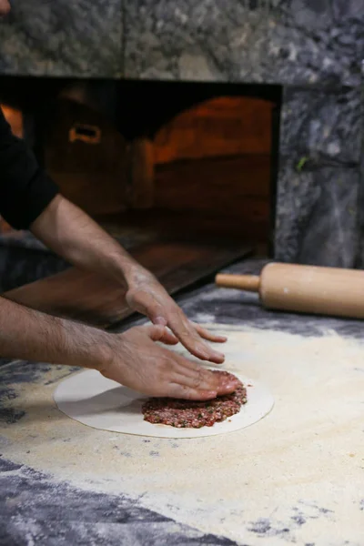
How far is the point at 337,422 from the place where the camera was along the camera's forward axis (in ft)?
5.51

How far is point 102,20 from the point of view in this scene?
10.6 feet

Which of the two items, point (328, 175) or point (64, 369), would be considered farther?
point (328, 175)

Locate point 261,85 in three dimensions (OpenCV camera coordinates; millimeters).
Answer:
(395, -933, 3502)

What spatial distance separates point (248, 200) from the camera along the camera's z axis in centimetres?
520

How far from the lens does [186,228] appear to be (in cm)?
413

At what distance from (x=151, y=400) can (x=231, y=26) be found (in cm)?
196

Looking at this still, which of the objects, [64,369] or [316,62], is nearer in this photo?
[64,369]

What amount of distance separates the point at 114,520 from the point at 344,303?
4.50ft

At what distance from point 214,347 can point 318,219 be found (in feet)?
4.16

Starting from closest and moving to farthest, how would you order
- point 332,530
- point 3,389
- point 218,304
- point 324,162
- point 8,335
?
point 332,530 < point 8,335 < point 3,389 < point 218,304 < point 324,162

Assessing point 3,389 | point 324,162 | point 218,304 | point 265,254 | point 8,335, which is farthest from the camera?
point 265,254

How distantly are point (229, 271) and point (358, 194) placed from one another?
685mm

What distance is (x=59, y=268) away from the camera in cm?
377

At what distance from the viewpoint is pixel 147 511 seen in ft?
4.20

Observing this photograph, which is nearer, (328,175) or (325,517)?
(325,517)

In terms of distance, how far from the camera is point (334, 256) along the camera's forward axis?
3.26 meters

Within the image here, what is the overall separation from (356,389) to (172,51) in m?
1.92

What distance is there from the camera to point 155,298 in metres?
2.03

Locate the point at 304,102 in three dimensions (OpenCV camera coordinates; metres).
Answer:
(0.54, -0.76, 3.13)

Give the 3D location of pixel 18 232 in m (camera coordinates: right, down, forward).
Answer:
(-0.93, -0.23, 4.04)

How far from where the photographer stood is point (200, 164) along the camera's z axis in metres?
6.52

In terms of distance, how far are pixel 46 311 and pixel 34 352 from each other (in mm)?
899
